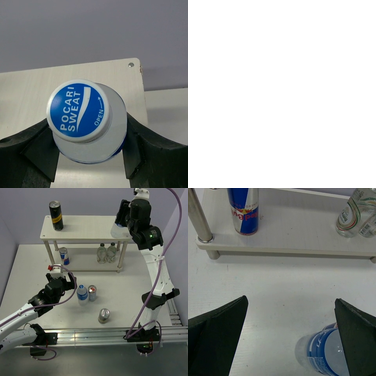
Would you say the bench bottle located at (323, 354) is less than 180 mm from the gripper's fingertips? Yes
